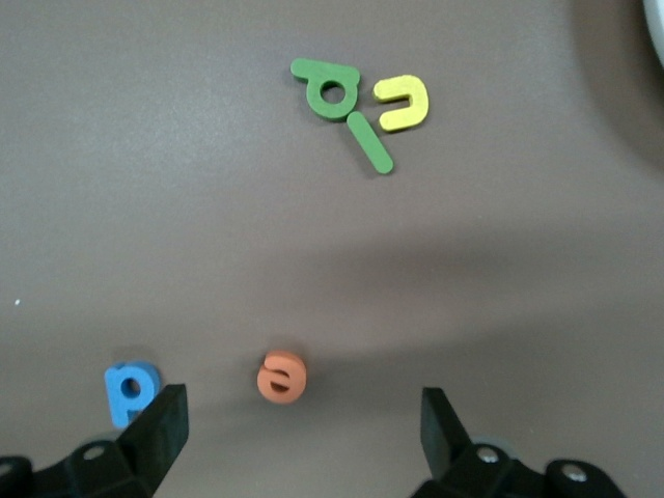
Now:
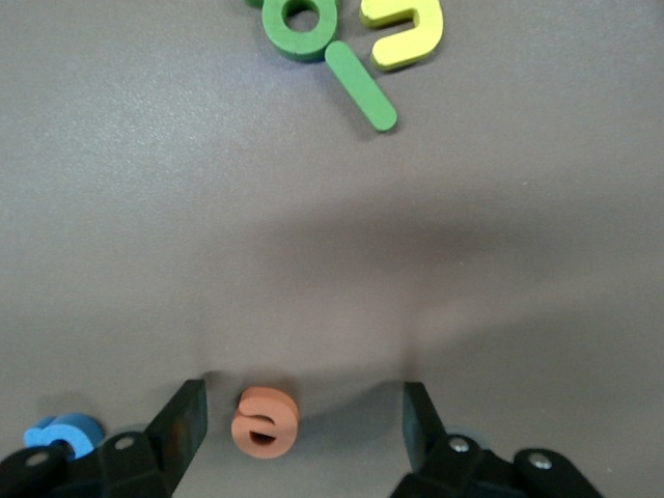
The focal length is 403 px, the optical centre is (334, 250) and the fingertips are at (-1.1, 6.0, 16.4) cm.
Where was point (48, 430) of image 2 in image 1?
[122, 370]
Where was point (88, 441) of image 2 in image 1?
[151, 381]
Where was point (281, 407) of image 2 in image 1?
[295, 365]
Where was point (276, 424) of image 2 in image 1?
[290, 378]
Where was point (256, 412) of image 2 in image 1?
[277, 367]
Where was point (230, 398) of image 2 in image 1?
[258, 357]
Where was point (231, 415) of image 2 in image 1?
[257, 369]
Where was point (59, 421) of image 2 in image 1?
[130, 365]
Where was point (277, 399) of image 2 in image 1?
[292, 360]
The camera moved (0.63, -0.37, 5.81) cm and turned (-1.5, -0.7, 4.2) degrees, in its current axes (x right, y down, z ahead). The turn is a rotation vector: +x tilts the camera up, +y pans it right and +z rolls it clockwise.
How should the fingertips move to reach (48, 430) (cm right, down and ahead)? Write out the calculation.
Match in image 1: (122, 370)
Lens distortion: small
With the camera's turn undone = (122, 370) rotated by (1.5, 0.7, -4.2) degrees = (139, 373)
Disparity in x = 139 − 48 = 91 px
Pixels from centre = 139 − 334 = -195 px
Depth = (focal length × move right − pixels from centre × move ahead) / disparity = (403 × 0.63 − (-195) × 5.81) / 91 = (253.89 − (-1132.95)) / 91 = 1386.84 / 91 = 15.2 cm
Right of the camera ≈ -10.9 cm
Down from the camera ≈ 6.9 cm
From the fingertips = (right, down, depth) − fingertips = (-10.9, 6.9, 15.2) − (-1.1, 6.0, 16.4) = (-9.8, 0.9, -1.2) cm
Is that point where the fingertips would close? no
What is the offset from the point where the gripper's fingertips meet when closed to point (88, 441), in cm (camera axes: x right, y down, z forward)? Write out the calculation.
Match in image 1: (151, 381)
Lens distortion: small
With the camera's turn undone = (151, 381) rotated by (1.5, 0.7, -4.2) degrees = (168, 381)
Disparity in x = 168 − 88 = 80 px
Pixels from centre = 168 − 334 = -166 px
Depth = (focal length × move right − pixels from centre × move ahead) / disparity = (403 × 0.63 − (-166) × 5.81) / 80 = (253.89 − (-964.46)) / 80 = 1218.35 / 80 = 15.2 cm
Right of the camera ≈ -9.4 cm
Down from the camera ≈ 7.3 cm
From the fingertips = (right, down, depth) − fingertips = (-9.4, 7.3, 15.2) − (-1.1, 6.0, 16.4) = (-8.3, 1.3, -1.2) cm
Is that point where the fingertips would close? no
